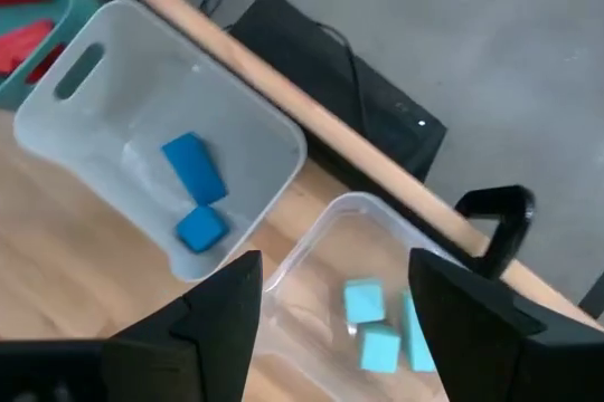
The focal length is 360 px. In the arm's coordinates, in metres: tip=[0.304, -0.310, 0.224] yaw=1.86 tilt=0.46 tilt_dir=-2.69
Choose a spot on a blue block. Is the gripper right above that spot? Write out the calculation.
Blue block: pixel (185, 151)
Where the gripper would land: (335, 244)
Gap right in the picture ≈ -0.133 m
Gap up in the picture ≈ 0.082 m
Picture right, in the arm's axes = (cos(yaw), sin(yaw)) = (cos(1.86), sin(1.86)) = (-0.285, 0.958)
Picture up, in the arm's axes = (-sin(yaw), cos(yaw)) = (-0.958, -0.285)
Move = gap right × picture right + gap up × picture up = -0.133 × (-0.285, 0.958) + 0.082 × (-0.958, -0.285) = (-0.041, -0.151) m
New position = tip + move = (0.304, -0.310) + (-0.041, -0.151) = (0.263, -0.461) m
Distance to move = √((-0.041)² + (-0.151)²) = 0.156 m
Lined up (within 0.02 m)? 0.156 ≥ 0.02, so no
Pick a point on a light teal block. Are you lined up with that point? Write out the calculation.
Light teal block: pixel (361, 290)
Where the gripper would land: (335, 244)
Gap right in the picture ≈ 0.021 m
Gap up in the picture ≈ -0.037 m
Picture right, in the arm's axes = (cos(yaw), sin(yaw)) = (cos(1.86), sin(1.86)) = (-0.285, 0.958)
Picture up, in the arm's axes = (-sin(yaw), cos(yaw)) = (-0.958, -0.285)
Move = gap right × picture right + gap up × picture up = 0.021 × (-0.285, 0.958) + (-0.037) × (-0.958, -0.285) = (0.029, 0.031) m
New position = tip + move = (0.304, -0.310) + (0.029, 0.031) = (0.333, -0.279) m
Distance to move = √(0.029² + 0.031²) = 0.042 m
Lined up (within 0.02 m)? 0.042 ≥ 0.02, so no
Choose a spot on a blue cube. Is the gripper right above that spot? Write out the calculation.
Blue cube: pixel (379, 335)
Where the gripper would land: (335, 244)
Gap right in the picture ≈ 0.037 m
Gap up in the picture ≈ -0.073 m
Picture right, in the arm's axes = (cos(yaw), sin(yaw)) = (cos(1.86), sin(1.86)) = (-0.285, 0.958)
Picture up, in the arm's axes = (-sin(yaw), cos(yaw)) = (-0.958, -0.285)
Move = gap right × picture right + gap up × picture up = 0.037 × (-0.285, 0.958) + (-0.073) × (-0.958, -0.285) = (0.059, 0.056) m
New position = tip + move = (0.304, -0.310) + (0.059, 0.056) = (0.363, -0.254) m
Distance to move = √(0.059² + 0.056²) = 0.081 m
Lined up (within 0.02 m)? 0.081 ≥ 0.02, so no
